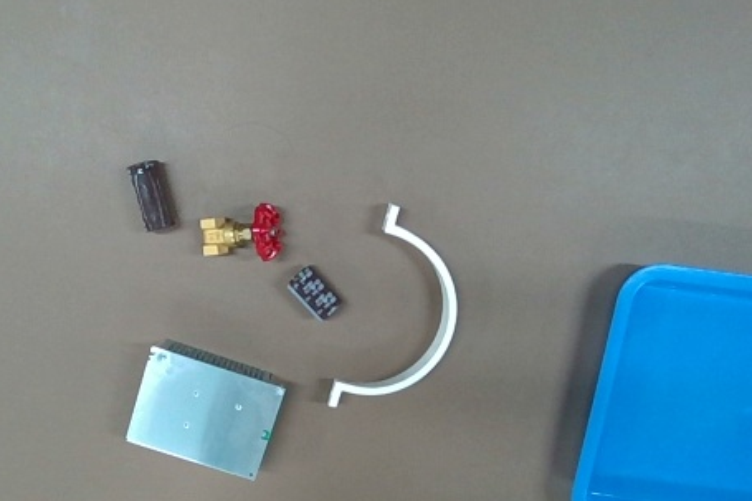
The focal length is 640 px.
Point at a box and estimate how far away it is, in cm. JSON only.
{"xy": [205, 419], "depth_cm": 60.3}
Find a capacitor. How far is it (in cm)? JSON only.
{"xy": [151, 195], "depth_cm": 57.9}
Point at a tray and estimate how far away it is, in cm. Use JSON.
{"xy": [708, 402], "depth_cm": 62.4}
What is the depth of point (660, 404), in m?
0.626
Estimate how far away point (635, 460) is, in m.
0.638
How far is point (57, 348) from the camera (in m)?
0.633
